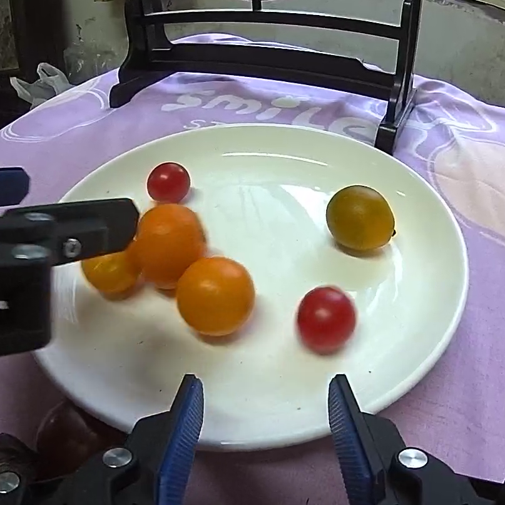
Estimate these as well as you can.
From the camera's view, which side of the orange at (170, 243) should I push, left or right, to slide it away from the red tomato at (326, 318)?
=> right
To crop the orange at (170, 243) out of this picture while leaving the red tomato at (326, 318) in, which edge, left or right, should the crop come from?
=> left
